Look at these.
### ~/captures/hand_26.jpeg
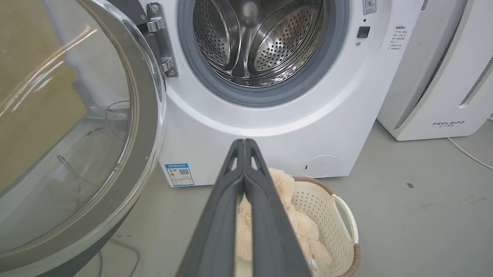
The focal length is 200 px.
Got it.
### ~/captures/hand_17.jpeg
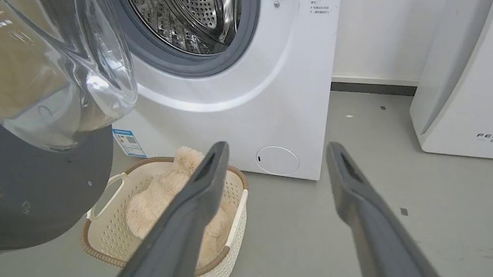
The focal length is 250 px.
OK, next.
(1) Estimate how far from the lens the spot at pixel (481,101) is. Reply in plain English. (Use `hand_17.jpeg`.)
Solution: The spot at pixel (481,101) sits about 0.519 meters away.
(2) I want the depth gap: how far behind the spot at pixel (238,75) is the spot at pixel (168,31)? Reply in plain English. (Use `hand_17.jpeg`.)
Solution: By about 0.261 meters.
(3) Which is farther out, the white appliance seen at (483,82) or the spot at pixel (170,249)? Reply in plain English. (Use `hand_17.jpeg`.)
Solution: The white appliance seen at (483,82) is the more distant one.
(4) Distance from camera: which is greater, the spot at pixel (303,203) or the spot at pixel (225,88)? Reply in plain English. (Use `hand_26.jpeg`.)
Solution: The spot at pixel (303,203), by depth.
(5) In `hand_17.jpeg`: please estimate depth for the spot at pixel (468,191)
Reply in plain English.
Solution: It's about 0.577 meters away.
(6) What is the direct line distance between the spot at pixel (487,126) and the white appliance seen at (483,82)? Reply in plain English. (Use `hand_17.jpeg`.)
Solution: About 0.146 meters, straight-line.
